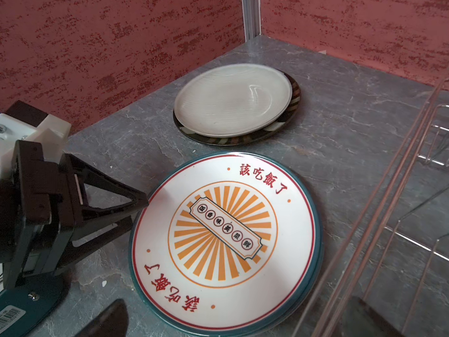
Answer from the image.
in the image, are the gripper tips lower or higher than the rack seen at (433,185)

lower

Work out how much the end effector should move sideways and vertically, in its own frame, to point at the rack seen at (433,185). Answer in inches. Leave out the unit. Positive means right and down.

+9.5, +1.2

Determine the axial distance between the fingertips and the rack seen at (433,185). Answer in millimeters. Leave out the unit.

172

